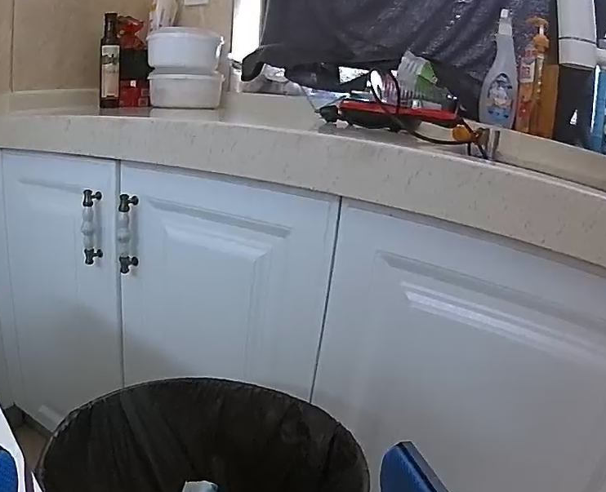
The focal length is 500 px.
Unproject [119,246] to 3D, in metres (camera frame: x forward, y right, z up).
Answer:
(0.703, -0.266, 0.002)

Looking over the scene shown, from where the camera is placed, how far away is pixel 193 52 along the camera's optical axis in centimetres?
108.1

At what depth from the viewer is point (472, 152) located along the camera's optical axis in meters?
0.773

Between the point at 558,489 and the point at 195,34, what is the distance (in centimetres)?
109.2

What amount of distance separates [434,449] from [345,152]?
349 millimetres

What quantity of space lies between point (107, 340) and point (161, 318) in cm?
14.4

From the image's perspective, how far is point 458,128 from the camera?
0.751 meters

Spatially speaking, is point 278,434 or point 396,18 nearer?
point 278,434

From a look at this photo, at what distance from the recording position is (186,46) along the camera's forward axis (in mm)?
1068

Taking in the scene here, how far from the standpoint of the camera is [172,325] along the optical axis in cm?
70.9

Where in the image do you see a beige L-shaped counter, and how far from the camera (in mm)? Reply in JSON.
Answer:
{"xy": [240, 136], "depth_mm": 558}

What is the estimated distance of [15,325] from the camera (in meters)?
0.930

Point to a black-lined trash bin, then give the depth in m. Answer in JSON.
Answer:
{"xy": [199, 442], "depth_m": 0.488}

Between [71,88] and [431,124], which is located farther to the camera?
[71,88]

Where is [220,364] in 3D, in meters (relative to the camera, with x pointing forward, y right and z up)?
(0.683, -0.114, -0.165)

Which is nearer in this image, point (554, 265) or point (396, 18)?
point (554, 265)

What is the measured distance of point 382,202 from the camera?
1.647 feet

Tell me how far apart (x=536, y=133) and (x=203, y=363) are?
79.4cm

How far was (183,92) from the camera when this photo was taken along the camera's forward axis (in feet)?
3.605
